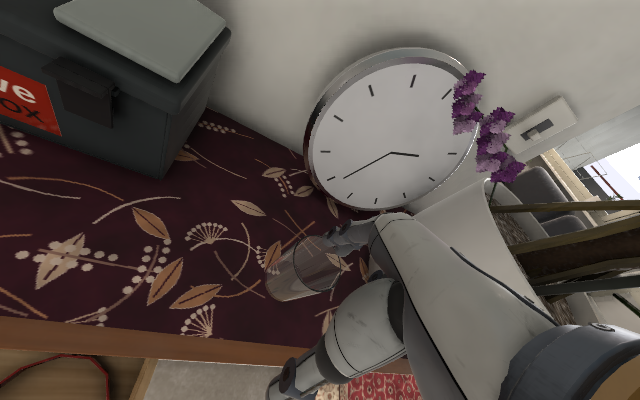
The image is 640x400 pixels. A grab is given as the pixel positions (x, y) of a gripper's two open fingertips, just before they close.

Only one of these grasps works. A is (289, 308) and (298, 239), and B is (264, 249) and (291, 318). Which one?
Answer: A

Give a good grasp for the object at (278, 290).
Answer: [[278, 246], [305, 307]]

